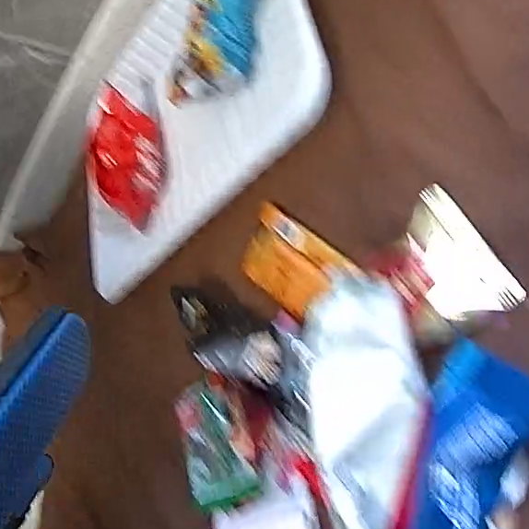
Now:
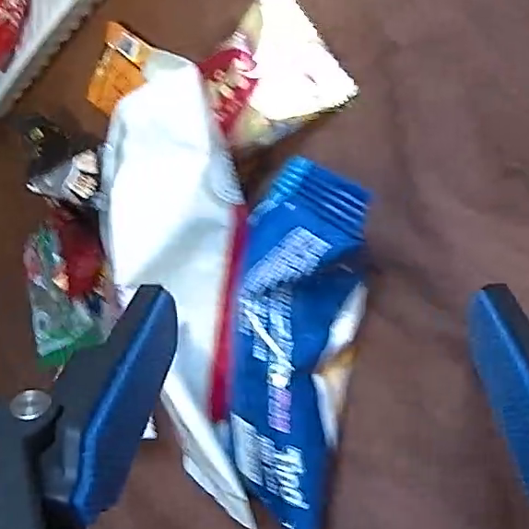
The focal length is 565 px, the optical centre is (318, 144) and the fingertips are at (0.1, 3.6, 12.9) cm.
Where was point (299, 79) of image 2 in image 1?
[474, 284]
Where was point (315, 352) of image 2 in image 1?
[489, 504]
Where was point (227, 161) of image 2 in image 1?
[418, 360]
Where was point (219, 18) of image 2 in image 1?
[382, 213]
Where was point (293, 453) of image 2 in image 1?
out of view
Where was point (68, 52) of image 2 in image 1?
[217, 224]
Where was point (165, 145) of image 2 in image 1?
[366, 348]
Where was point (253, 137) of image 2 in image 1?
[435, 336]
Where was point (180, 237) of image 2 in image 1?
[377, 424]
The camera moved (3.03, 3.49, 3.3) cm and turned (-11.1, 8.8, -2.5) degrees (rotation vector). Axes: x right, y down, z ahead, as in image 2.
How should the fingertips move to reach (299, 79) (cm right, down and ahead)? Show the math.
In image 1: (474, 284)
Lens distortion: too large to triangulate
Depth by eye ≈ 18.6 cm
Right of the camera = (x - centre x) * depth / focal length = (299 - 318) * 18.6 / 565 = -0.6 cm
Down from the camera = (y - centre y) * depth / focal length = (79 - 144) * 18.6 / 565 = -2.1 cm
From the fingertips = (right, down, depth) - fingertips = (-0.6, -2.1, 18.6) - (0.1, 3.6, 12.9) = (-0.7, -5.7, 5.7) cm
Is that point where the fingertips would close? no
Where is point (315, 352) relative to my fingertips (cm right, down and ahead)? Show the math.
In image 1: (489, 504)
Lens distortion: too large to triangulate
Depth by eye ≈ 16.1 cm
Right of the camera ≈ -0.1 cm
Down from the camera ≈ 6.2 cm
From the fingertips = (right, down, depth) - fingertips = (-0.1, 6.2, 16.1) - (0.1, 3.6, 12.9) = (-0.2, 2.6, 3.2) cm
Is that point where the fingertips would close? no
